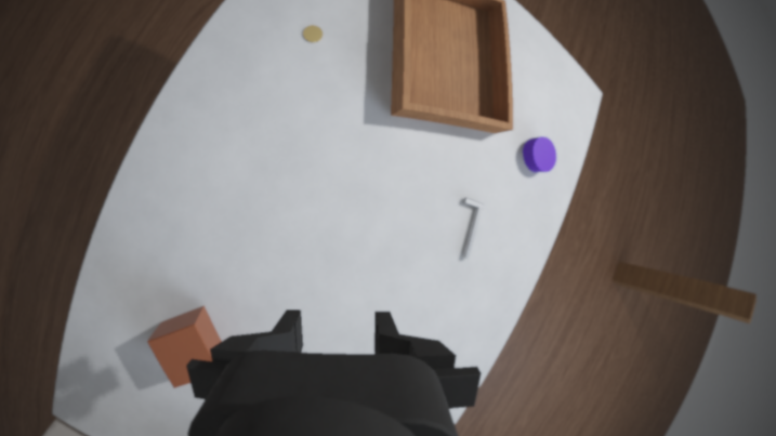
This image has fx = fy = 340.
left or right for the hex key @ column 473, row 225
Answer: right
Does the end effector need a leftward or rightward shift to align with the tray @ column 451, row 54?
Answer: right
How far is the block @ column 183, row 343 in front of your fingers, counting only the direction they point in centimetres?
Answer: 9.1
Measure how far the cap @ column 539, row 155 is from the gripper's fingertips. In centimetres, please.
Answer: 35.4
does pixel column 175, row 427 fall within 16 centimetres of gripper tips
Answer: No.
